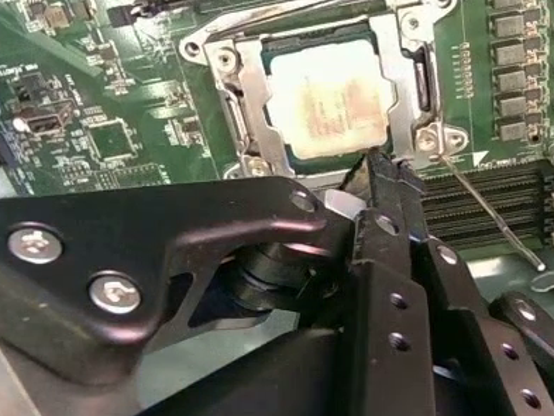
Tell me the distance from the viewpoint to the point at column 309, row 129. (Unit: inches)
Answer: 8.6
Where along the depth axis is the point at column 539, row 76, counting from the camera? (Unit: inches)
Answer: 8.1
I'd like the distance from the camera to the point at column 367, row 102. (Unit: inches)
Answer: 8.3
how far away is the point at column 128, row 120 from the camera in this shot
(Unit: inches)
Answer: 9.2
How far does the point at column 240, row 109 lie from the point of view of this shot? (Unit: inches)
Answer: 8.6
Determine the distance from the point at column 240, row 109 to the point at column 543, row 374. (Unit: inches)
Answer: 6.0
